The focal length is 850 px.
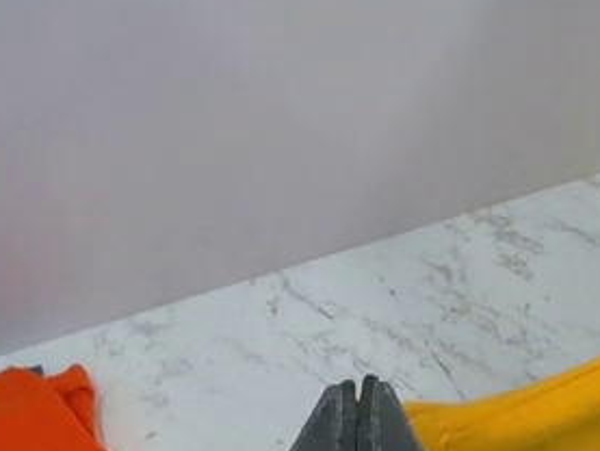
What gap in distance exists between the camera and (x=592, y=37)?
0.949 metres

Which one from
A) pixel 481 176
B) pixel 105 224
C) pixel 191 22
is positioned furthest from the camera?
pixel 481 176

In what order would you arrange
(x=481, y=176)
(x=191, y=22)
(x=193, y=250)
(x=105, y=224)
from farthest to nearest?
(x=481, y=176) > (x=193, y=250) > (x=105, y=224) > (x=191, y=22)

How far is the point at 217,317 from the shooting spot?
36.94 inches

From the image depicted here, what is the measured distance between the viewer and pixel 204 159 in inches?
34.02

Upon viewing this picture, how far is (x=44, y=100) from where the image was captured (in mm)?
772

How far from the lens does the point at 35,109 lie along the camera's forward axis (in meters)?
0.773

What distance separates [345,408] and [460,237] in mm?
904

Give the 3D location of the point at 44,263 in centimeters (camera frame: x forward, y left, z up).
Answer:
(87.0, 25.4, -3.9)

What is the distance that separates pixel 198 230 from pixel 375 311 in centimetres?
21.0

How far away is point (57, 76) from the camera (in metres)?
0.764

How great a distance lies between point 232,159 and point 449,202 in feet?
0.949

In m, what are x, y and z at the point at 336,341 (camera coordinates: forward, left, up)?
(0.894, -0.040, -0.123)

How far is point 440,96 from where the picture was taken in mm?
924

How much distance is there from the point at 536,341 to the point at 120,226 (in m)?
0.445

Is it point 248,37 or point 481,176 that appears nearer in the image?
point 248,37

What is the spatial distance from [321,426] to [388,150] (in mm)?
840

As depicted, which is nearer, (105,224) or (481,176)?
(105,224)

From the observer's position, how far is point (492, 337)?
2.892 ft

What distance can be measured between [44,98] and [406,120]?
37.2 cm

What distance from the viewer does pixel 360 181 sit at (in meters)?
0.952

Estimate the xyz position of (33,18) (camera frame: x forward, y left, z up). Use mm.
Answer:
(727, 217, 168)

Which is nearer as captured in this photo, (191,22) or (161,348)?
(191,22)
